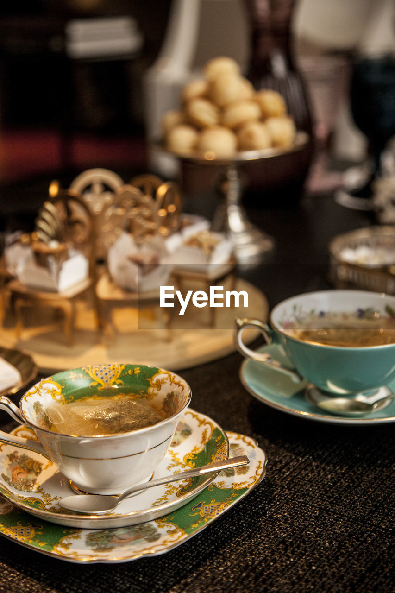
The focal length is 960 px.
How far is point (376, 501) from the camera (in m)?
0.604
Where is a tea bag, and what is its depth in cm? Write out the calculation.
Location: (101, 417)
Endpoints: (49, 419), (159, 414)
Size in pixels = sqrt((159 - 49)^2 + (419 - 414)^2) = 110 px
Actual size ≈ 6.8 cm
Depth = focal length * actual size / size in pixels = 960 * 6.8 / 110 = 59.3 cm
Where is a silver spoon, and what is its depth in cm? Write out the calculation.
Location: (114, 501)
Endpoints: (64, 508), (247, 458)
Size in pixels = sqrt((247 - 64)^2 + (508 - 458)^2) = 190 px
Actual size ≈ 11.4 cm
Depth = focal length * actual size / size in pixels = 960 * 11.4 / 190 = 57.6 cm
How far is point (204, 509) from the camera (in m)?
0.575
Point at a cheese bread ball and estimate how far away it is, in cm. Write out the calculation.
Location: (227, 89)
Endpoints: (208, 95), (245, 84)
Size in pixels = sqrt((245 - 208)^2 + (95 - 84)^2) = 39 px
Actual size ≈ 4.1 cm
Depth = focal length * actual size / size in pixels = 960 * 4.1 / 39 = 100.9 cm
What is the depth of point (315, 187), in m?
1.231
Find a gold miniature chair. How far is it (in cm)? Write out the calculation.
Location: (141, 223)
Endpoints: (110, 337), (154, 176)
Size in pixels = sqrt((154 - 110)^2 + (337 - 176)^2) = 167 px
Actual size ≈ 15.0 cm
Depth = focal length * actual size / size in pixels = 960 * 15.0 / 167 = 86.2 cm
